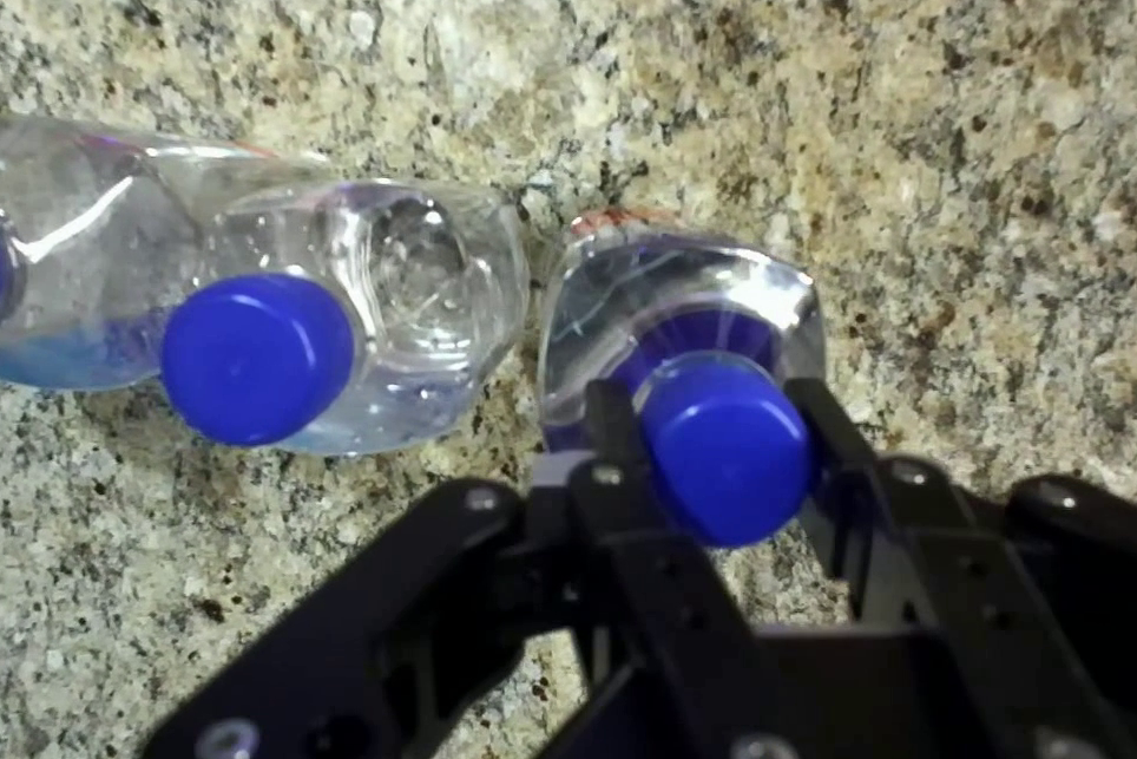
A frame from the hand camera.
If the arm drove the camera straight at either of the speckled-granite ledge at pixel <979, 112> or the blue cap at pixel <261, 328> at the same speed, which would leave more time to stop before impact? Return JSON.
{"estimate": "the speckled-granite ledge"}
Which side of the blue-capped bottle at pixel <679, 313>, left or right in the camera view, faces away from the speckled-granite ledge at pixel <979, 112>? Return JSON.
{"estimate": "left"}
For someone standing behind the camera and facing the same way, is the blue-capped bottle at pixel <679, 313> to their right or left of the speckled-granite ledge at pixel <979, 112>? Return JSON.
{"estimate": "left"}
With 12 o'clock as straight ahead, which is closer to the direction of the blue cap at pixel <261, 328> for a viewer at the camera looking where it looks: 3 o'clock or 9 o'clock? Return JSON.
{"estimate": "9 o'clock"}
Is `depth(the blue-capped bottle at pixel <679, 313>) - depth(the speckled-granite ledge at pixel <979, 112>)` negative or positive? Return JSON.
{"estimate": "negative"}
